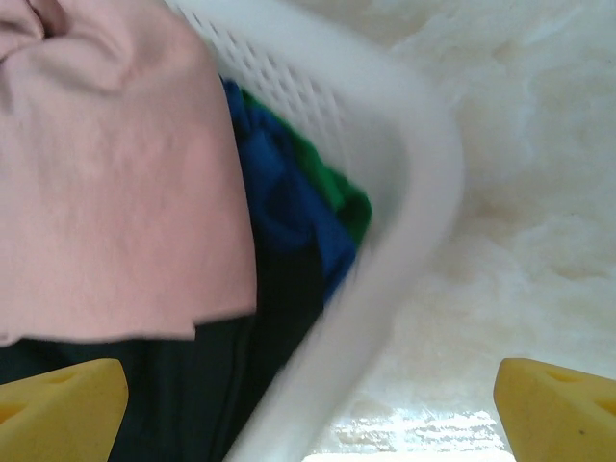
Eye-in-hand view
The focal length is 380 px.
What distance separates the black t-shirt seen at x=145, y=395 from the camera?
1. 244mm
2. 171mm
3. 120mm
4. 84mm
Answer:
2
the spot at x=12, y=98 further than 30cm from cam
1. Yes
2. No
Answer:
2
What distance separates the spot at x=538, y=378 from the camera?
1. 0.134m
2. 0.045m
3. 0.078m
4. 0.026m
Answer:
3
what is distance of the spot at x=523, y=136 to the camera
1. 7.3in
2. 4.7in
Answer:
1
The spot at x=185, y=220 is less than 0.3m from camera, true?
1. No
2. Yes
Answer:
2
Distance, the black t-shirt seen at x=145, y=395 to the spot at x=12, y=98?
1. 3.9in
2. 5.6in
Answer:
2
